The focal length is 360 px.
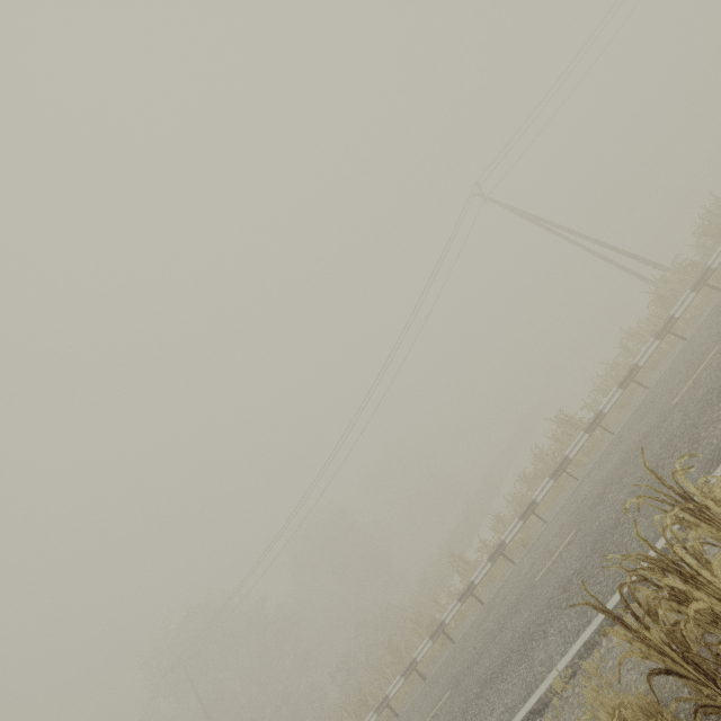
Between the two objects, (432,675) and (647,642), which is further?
(432,675)

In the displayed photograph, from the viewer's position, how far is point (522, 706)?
6.65 m

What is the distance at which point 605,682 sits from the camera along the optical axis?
5258 millimetres

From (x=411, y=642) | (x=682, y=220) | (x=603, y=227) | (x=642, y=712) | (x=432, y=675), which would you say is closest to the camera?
(x=642, y=712)

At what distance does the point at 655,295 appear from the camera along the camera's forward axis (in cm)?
1405

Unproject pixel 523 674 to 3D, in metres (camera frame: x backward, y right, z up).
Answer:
(-7.29, 3.29, -6.34)

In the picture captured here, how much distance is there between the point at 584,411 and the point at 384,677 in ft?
71.2

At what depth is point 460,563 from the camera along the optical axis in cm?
1677

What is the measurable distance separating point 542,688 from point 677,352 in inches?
442

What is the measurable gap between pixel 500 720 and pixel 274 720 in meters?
34.4

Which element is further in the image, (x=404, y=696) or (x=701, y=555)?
(x=404, y=696)

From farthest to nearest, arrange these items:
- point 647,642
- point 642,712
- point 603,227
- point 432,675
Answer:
point 603,227 > point 432,675 > point 642,712 > point 647,642

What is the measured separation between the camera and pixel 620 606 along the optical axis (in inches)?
239

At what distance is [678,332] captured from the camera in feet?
44.8

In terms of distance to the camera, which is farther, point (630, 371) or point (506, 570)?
point (506, 570)

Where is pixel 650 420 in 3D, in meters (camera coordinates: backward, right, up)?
(-9.83, 7.91, -1.64)
